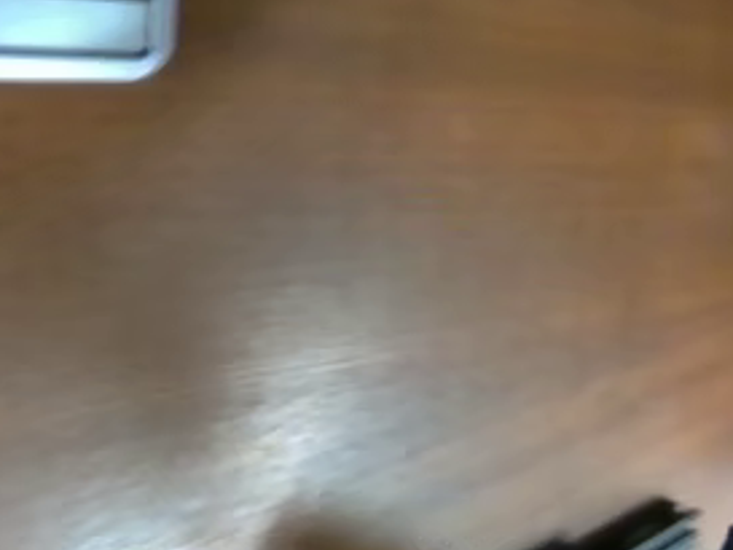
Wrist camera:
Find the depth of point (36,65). 24.4cm
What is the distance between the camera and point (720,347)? 59.9cm
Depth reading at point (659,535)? 53.4cm
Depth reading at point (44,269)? 26.9cm
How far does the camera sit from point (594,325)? 48.9cm
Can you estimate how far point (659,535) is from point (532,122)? 27.1cm
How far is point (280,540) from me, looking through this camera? 35.3cm
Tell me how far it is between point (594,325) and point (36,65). 34.1cm
